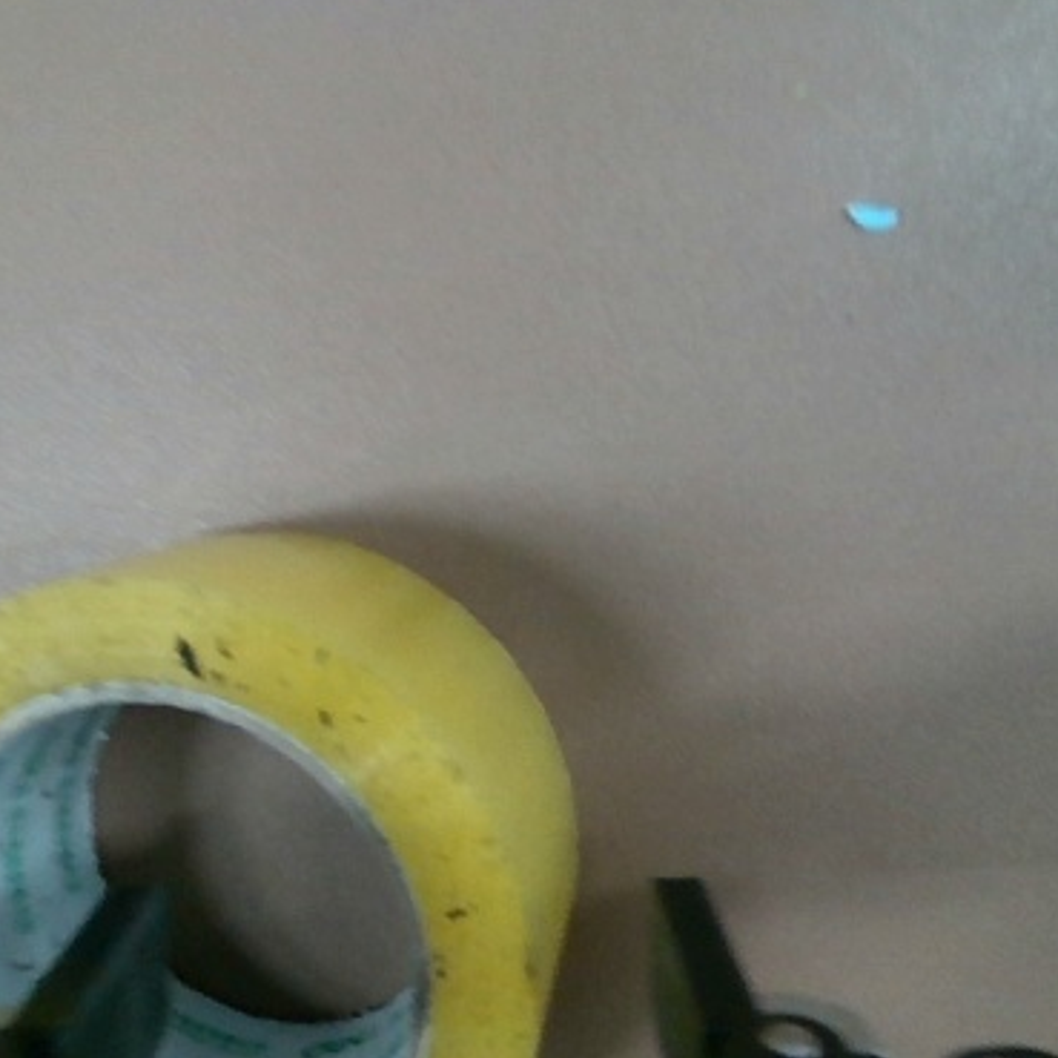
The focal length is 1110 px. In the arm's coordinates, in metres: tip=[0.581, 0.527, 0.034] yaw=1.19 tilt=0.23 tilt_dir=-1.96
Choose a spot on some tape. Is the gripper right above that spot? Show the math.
Tape: pixel (308, 640)
Where the gripper would land: (461, 832)
Offset right in the image ≈ -0.006 m
Offset up in the image ≈ 0.047 m
Image right, in the arm's axes = (cos(yaw), sin(yaw)) = (cos(1.19), sin(1.19)) = (0.372, 0.928)
Image up, in the arm's axes = (-sin(yaw), cos(yaw)) = (-0.928, 0.372)
Move = offset right × image right + offset up × image up = -0.006 × (0.372, 0.928) + 0.047 × (-0.928, 0.372) = (-0.046, 0.012) m
Target = tip + move = (0.581, 0.527) + (-0.046, 0.012) = (0.535, 0.539) m
Distance to move = √((-0.046)² + 0.012²) = 0.048 m
Lined up (within 0.02 m)? 0.048 ≥ 0.02, so no
